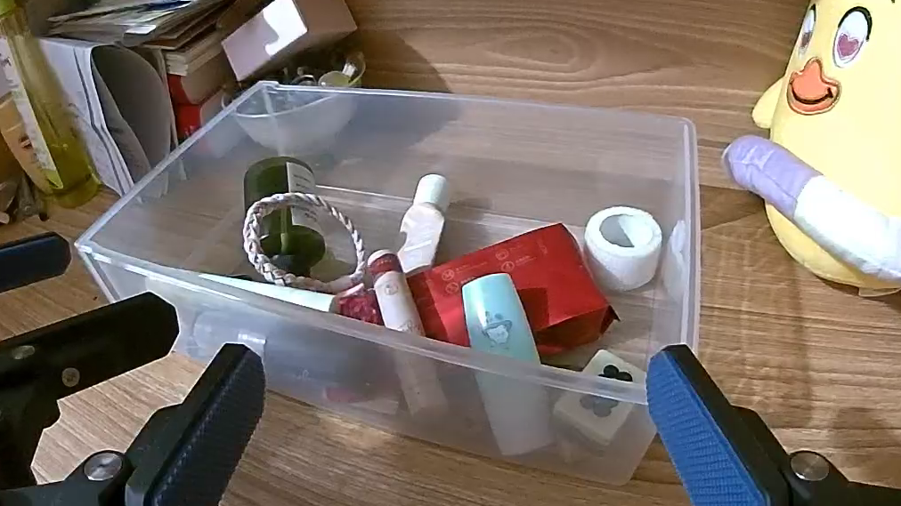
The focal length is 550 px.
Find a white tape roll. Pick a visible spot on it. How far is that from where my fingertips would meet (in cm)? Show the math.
Where the fingertips would meet: at (457, 362), depth ≈ 12.9 cm
White tape roll: at (624, 246), depth ≈ 27.0 cm
Forward = object depth - fingertip depth = 27.0 - 12.9 = 14.1 cm
Right of the fingertips ≈ 8.6 cm
Down from the fingertips ≈ -1.8 cm
Distance = sqrt(forward^2 + right^2 + down^2) = sqrt(14.1^2 + 8.6^2 + (-1.8)^2) = 16.6 cm
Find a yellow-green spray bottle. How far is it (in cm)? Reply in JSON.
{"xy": [35, 91], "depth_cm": 32.7}
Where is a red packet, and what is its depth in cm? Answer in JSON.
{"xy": [524, 277], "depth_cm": 24.3}
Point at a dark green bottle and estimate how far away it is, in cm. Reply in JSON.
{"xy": [275, 188], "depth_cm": 27.2}
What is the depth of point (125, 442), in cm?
21.4
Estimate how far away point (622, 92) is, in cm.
36.5
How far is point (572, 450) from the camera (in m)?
0.177
